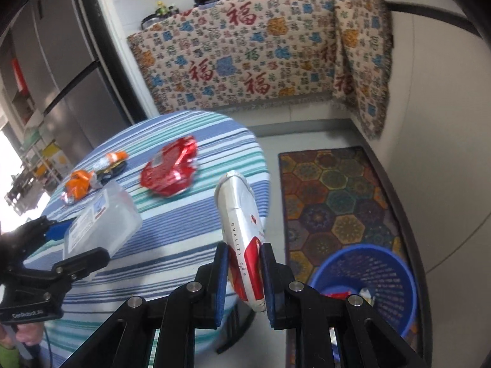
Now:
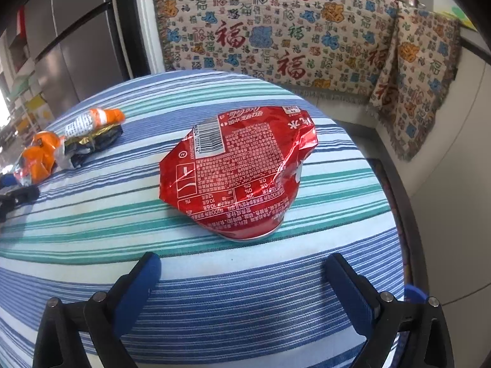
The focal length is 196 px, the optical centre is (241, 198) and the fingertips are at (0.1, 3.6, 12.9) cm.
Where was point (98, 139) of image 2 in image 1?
[114, 170]
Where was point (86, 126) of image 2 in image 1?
[106, 163]
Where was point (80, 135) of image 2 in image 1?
[103, 168]
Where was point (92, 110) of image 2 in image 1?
[107, 154]
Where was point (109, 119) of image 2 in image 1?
[118, 157]
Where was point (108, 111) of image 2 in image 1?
[117, 153]
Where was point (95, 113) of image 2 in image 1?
[110, 156]
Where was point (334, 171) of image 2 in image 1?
[229, 159]
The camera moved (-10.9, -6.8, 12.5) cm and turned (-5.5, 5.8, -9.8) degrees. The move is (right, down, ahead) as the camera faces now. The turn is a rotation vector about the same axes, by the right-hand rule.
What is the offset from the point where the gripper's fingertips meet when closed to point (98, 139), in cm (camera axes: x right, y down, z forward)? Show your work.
Same point in image 1: (114, 170)
Lens distortion: too large to triangulate
Depth by eye ≈ 16.0 cm
Right of the camera ≈ -15.4 cm
Down from the camera ≈ -6.3 cm
From the fingertips = (right, down, depth) − fingertips = (-15.4, -6.3, 16.0) − (0.1, 3.6, 12.9) = (-15.5, -9.9, 3.1) cm
Would the fingertips close on that exact spot? no
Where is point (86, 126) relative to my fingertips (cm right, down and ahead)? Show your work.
Same point in image 1: (106, 163)
Lens distortion: too large to triangulate
Depth by eye ≈ 16.3 cm
Right of the camera ≈ -18.2 cm
Down from the camera ≈ -8.5 cm
From the fingertips = (right, down, depth) − fingertips = (-18.2, -8.5, 16.3) − (0.1, 3.6, 12.9) = (-18.3, -12.1, 3.4) cm
Would the fingertips close on that exact spot? no
